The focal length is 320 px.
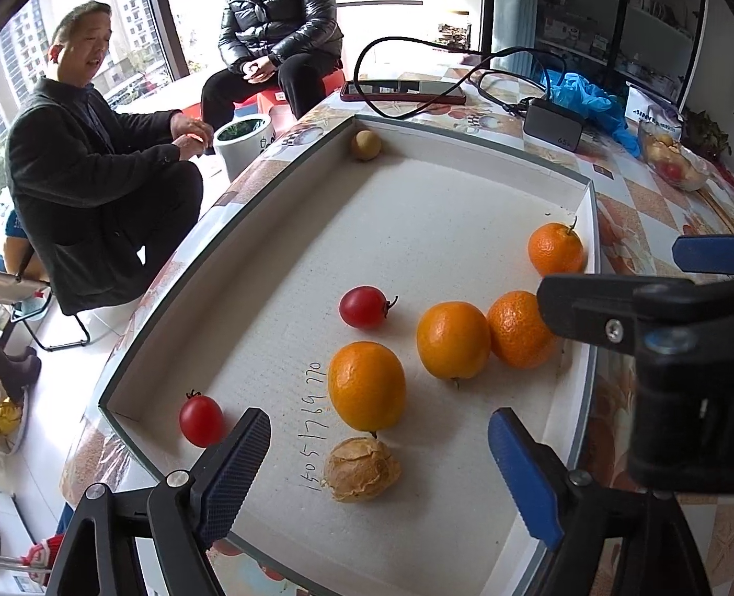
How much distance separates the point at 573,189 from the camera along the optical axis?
20.5cm

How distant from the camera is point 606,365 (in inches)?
5.72

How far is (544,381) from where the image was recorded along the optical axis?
0.14 metres

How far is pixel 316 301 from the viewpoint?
18.0 cm

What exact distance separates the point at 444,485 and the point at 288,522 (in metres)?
0.07

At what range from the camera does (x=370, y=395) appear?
120 millimetres

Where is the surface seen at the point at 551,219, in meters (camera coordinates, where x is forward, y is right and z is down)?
(0.212, 0.139, -0.063)

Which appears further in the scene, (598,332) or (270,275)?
(270,275)

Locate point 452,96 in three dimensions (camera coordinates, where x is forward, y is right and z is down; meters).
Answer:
(0.343, 0.105, -0.261)

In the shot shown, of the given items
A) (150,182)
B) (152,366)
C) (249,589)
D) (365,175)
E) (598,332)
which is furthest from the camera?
(150,182)

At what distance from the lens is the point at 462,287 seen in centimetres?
18.0

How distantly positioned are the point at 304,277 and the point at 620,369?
19.9 cm

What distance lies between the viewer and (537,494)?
2.44 inches

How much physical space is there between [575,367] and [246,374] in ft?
0.55

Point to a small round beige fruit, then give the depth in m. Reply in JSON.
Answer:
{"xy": [366, 145], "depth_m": 0.247}

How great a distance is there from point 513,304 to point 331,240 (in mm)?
122

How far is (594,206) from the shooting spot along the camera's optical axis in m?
0.17

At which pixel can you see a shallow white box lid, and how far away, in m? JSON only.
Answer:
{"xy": [587, 215], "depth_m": 0.182}

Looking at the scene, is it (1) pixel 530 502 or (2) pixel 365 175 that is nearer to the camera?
(1) pixel 530 502
